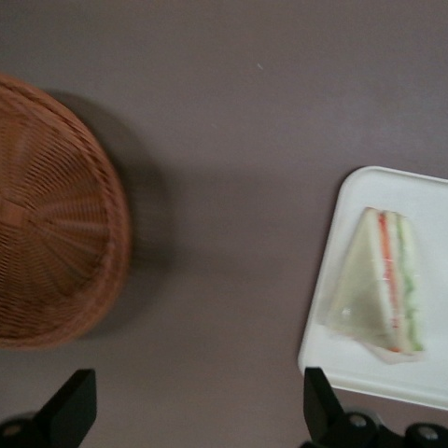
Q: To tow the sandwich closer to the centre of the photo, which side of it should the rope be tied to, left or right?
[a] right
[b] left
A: [b]
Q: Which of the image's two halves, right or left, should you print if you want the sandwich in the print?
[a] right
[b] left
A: [a]
